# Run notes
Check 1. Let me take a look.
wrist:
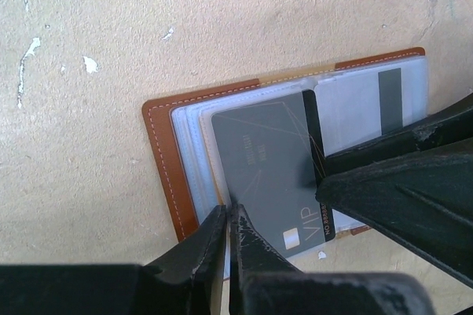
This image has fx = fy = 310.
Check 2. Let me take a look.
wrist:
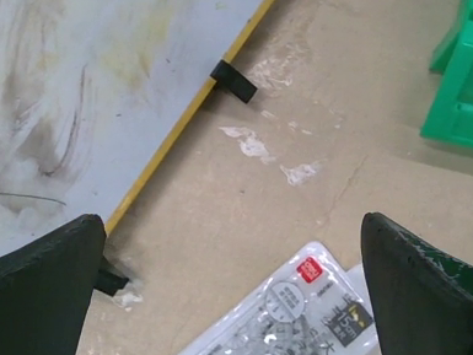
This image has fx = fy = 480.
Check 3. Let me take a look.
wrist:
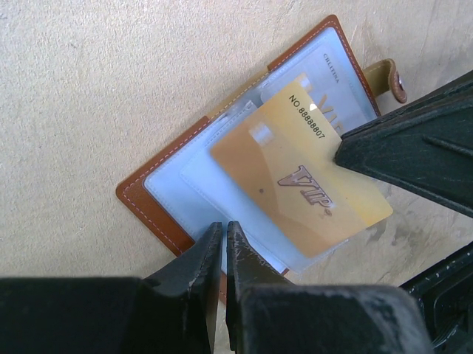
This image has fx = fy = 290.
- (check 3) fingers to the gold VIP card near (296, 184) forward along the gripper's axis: 12 millimetres.
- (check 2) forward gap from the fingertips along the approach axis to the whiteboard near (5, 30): 138 millimetres.
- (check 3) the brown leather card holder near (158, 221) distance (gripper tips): 33 millimetres.
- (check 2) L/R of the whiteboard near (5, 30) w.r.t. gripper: Left.
